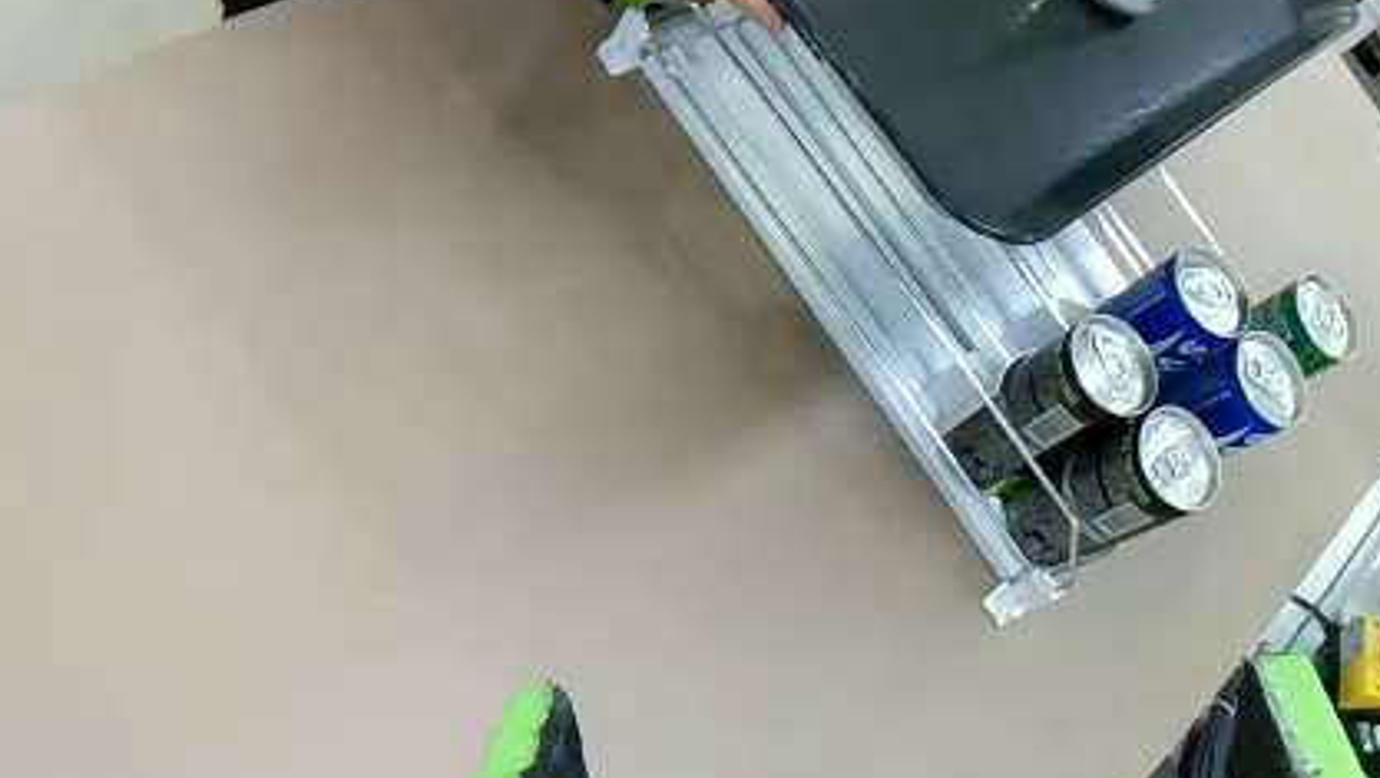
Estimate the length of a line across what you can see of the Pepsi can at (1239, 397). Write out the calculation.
Actual span ≈ 4.7 cm
Endpoints: (1216, 358), (1263, 438)
Span in the image = sqrt((1263 - 1216)^2 + (438 - 358)^2) = 93 px
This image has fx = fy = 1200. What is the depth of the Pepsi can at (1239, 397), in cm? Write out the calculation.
Depth = focal length * actual span / span in the image = 1200 * 4.7 / 93 = 60.6 cm
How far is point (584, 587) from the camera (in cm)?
52.3
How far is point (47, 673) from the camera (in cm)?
40.0
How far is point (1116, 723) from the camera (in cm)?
62.8
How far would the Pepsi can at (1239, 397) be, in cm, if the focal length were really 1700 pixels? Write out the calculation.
Depth = focal length * actual span / span in the image = 1700 * 4.7 / 93 = 85.9 cm
